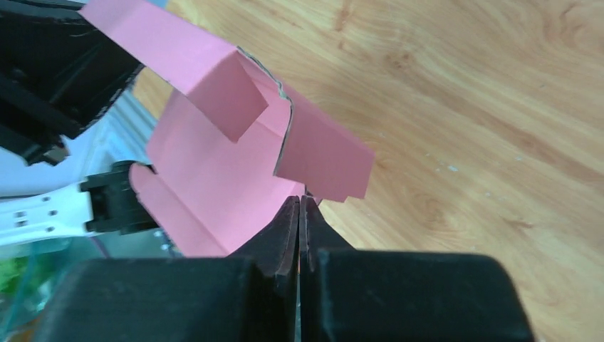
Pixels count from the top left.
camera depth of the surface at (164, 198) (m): 0.23
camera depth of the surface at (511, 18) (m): 0.27
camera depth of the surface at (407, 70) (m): 0.32
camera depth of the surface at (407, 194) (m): 0.32
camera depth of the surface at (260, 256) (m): 0.08
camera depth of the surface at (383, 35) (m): 0.33
